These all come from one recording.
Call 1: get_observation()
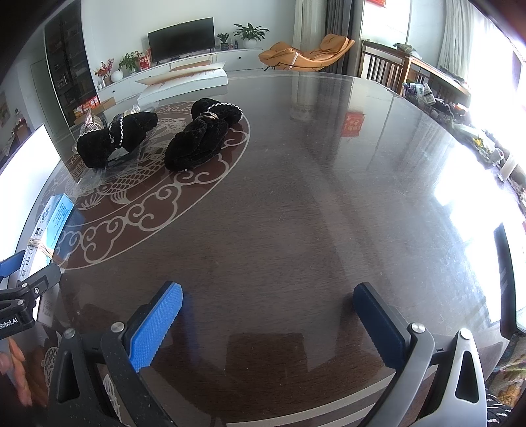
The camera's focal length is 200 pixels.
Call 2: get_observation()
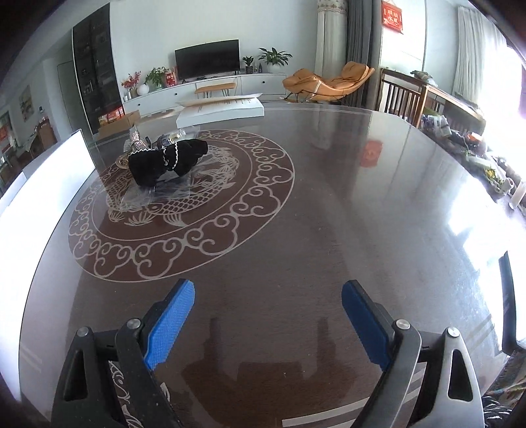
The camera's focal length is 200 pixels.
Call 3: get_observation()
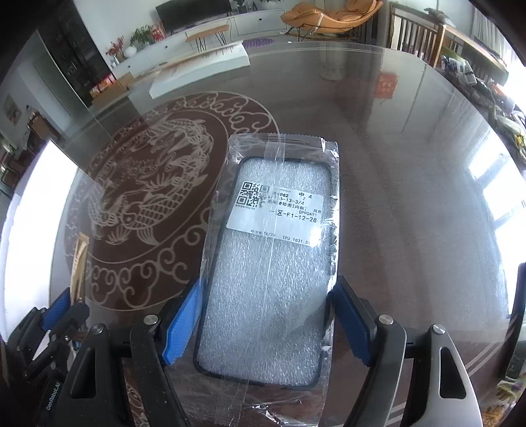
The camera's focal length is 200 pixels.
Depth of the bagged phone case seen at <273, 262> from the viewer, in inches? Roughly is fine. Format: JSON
{"value_in": 5}
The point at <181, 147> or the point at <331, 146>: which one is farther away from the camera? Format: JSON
{"value": "point at <181, 147>"}
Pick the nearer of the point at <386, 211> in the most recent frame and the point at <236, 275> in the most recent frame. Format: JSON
{"value": "point at <236, 275> in the most recent frame"}
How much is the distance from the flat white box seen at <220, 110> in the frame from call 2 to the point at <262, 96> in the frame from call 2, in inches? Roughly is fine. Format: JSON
{"value_in": 99}
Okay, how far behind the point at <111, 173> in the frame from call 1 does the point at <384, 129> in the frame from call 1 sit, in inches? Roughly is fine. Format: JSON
{"value_in": 3}
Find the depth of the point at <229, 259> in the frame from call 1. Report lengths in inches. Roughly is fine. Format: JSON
{"value_in": 5}
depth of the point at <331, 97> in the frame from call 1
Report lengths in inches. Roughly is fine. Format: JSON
{"value_in": 12}
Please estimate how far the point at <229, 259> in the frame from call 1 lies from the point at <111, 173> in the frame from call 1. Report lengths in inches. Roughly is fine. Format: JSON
{"value_in": 7}
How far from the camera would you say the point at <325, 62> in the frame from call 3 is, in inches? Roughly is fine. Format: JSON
{"value_in": 11}
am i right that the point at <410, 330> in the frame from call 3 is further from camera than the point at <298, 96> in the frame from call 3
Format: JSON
{"value": false}
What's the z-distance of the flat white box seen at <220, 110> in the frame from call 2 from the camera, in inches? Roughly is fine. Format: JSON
{"value_in": 16}
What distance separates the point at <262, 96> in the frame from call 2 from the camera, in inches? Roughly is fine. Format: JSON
{"value_in": 94}
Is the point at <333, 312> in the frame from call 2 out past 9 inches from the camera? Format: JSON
{"value": false}
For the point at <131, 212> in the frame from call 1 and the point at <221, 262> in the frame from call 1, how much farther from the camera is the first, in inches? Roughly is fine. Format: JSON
{"value_in": 1}
